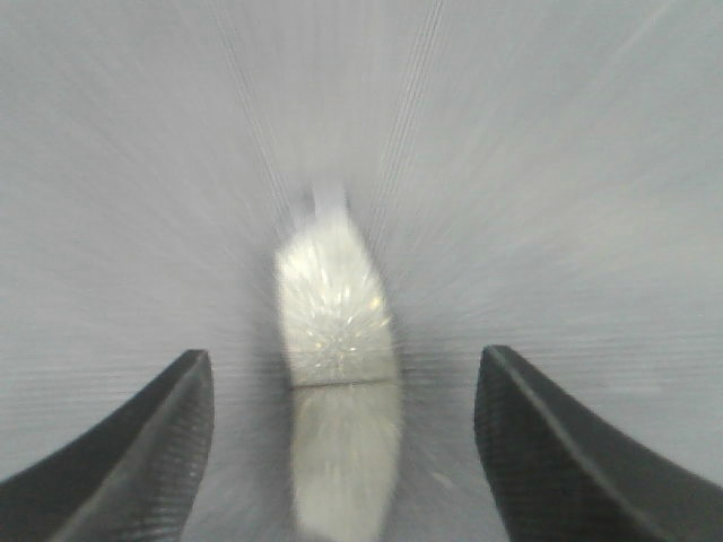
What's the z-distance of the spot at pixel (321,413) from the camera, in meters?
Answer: Looks like 0.184 meters.
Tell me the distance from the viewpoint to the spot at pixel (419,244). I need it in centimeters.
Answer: It's roughly 18.3 centimeters from the lens.
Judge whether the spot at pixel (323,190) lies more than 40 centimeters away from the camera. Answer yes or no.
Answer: no
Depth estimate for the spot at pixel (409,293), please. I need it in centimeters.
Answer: I'd say 18.3 centimeters.
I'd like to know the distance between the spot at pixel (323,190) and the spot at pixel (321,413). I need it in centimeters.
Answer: The distance is about 7.4 centimeters.
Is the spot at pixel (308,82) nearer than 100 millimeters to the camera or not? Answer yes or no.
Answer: no
